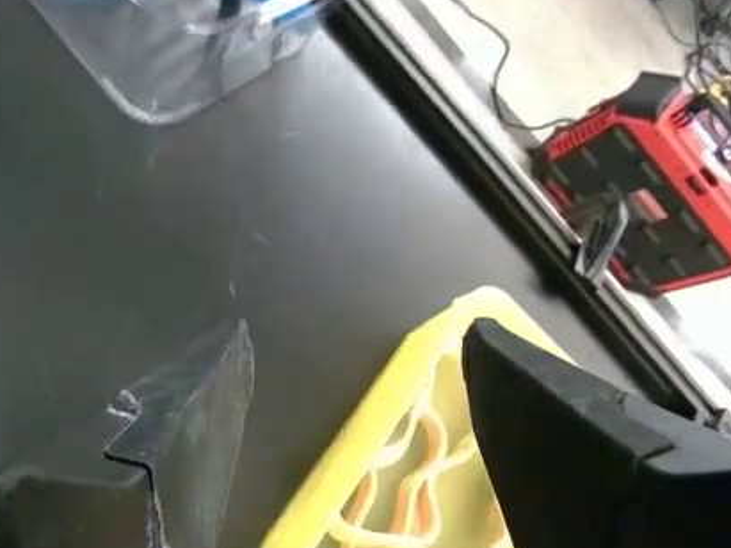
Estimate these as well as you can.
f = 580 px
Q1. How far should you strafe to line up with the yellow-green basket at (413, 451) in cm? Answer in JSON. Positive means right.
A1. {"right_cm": 4.6}

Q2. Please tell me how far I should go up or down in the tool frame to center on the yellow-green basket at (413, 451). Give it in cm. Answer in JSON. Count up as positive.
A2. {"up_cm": -16.2}

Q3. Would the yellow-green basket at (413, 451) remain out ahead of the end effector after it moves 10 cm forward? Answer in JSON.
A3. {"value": true}

